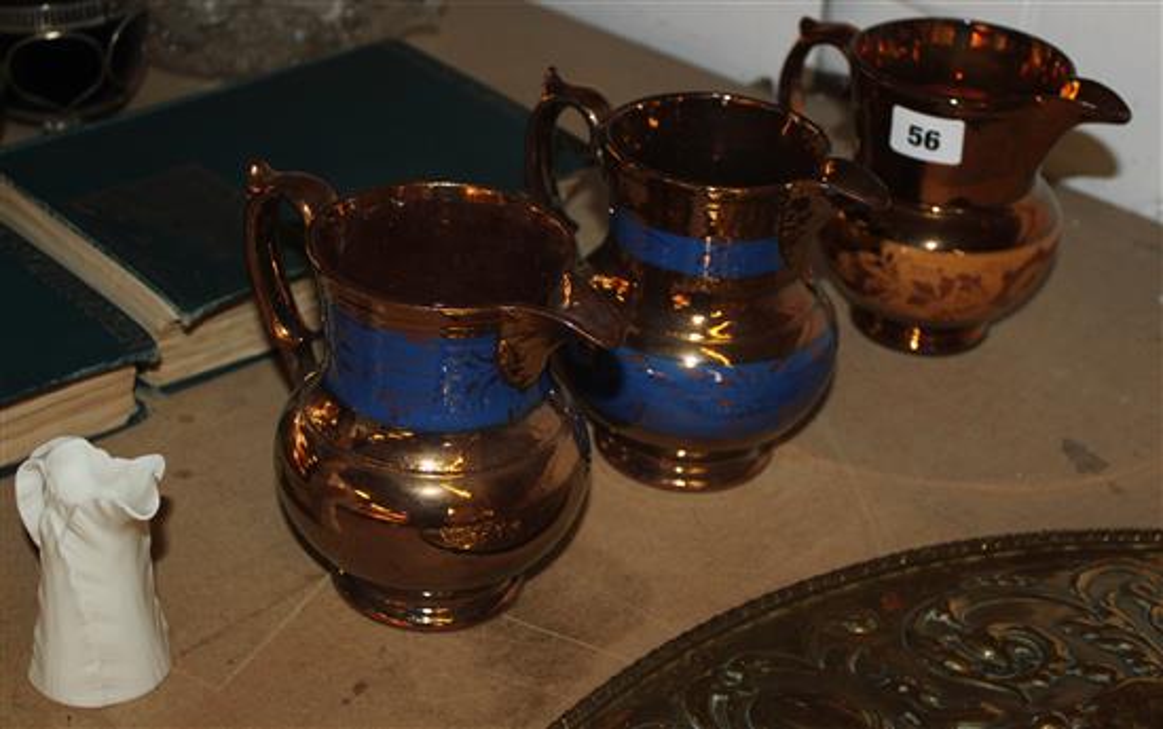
Input: What's the biggest dimension of the jug foot seen at (426, 603)? In metres, please. Use a full sentence.
Output: Tip to tip, the jug foot seen at (426, 603) measures about 0.066 metres.
Input: How much length does the white ceramic jug seen at (94, 573) have? In metres, please. Use a full sentence.
Output: At full length, the white ceramic jug seen at (94, 573) measures close to 0.098 metres.
Input: From this photo, how wide is the small copper lustre jug seen at (700, 275)? In metres, please. Use a full sentence.
Output: The span of the small copper lustre jug seen at (700, 275) from edge to edge is 0.159 metres.
Input: At what distance from the camera does the jug rim seen at (428, 309) appear? In metres, please. Use a full sentence.
Output: Along the camera's viewing axis, the jug rim seen at (428, 309) is 0.940 metres out.
Input: Before the grasp: does the copper lustre jug seen at (428, 391) fit within a 0.07 metres grip aperture? Reply YES or NO.
Output: NO
Input: I'd like the distance from the camera to the jug foot seen at (426, 603). In metres, please. Use a full sentence.
Output: The depth at the jug foot seen at (426, 603) is 1.036 metres.
